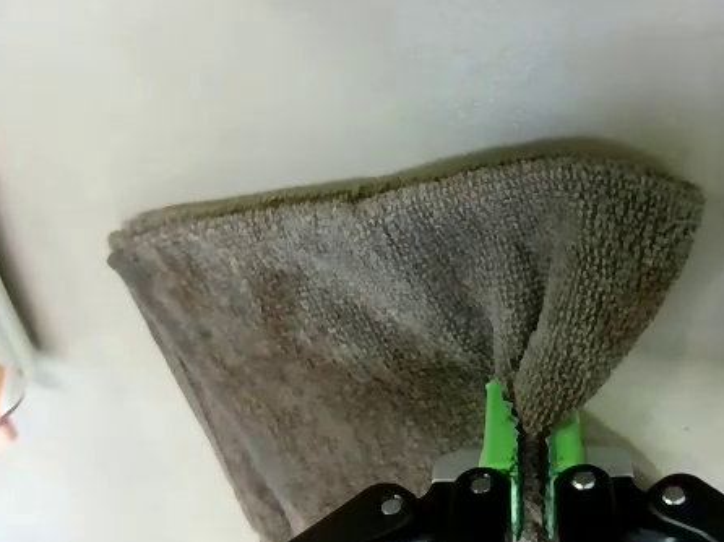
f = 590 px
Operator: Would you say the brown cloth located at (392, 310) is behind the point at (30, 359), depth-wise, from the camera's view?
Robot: no
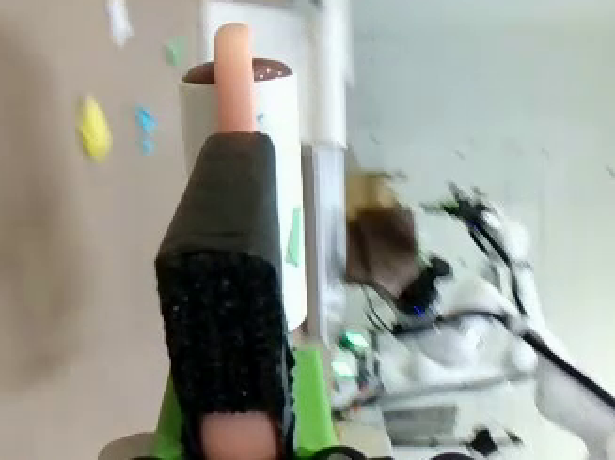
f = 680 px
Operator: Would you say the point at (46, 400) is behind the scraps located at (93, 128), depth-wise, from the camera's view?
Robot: no
